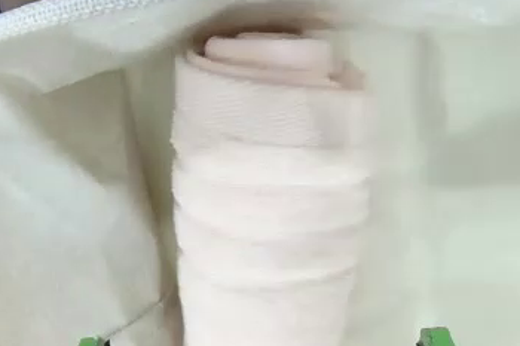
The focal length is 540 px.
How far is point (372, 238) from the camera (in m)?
0.248
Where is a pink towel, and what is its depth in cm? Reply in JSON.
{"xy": [268, 279], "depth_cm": 19.3}
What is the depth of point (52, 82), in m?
0.188
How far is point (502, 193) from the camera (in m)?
0.223
